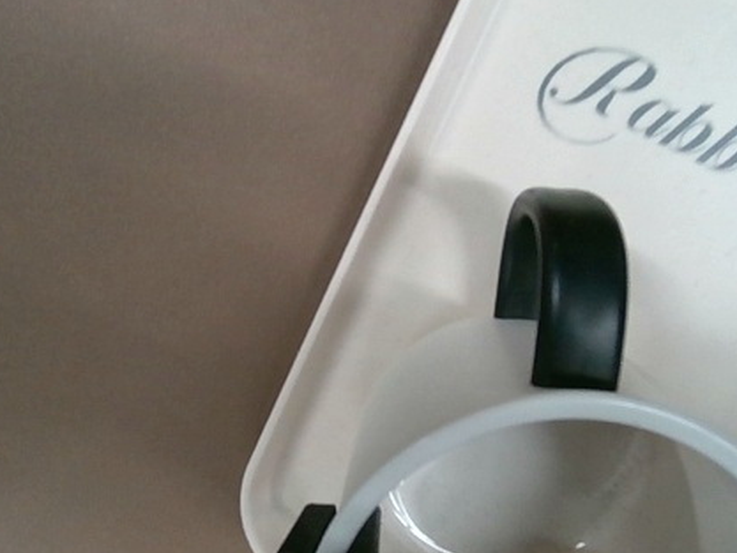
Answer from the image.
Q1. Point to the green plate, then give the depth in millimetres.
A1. No green plate in view, so I can't say.

Q2. Taking 90 mm as the threshold, is pixel [665, 174] beyond it from the camera?
A2. yes

Q3. Where in the image can you see the tray?
A3. [391, 283]

Q4. camera to pixel [204, 198] distance pls
A4. The camera is 202 mm from pixel [204, 198].

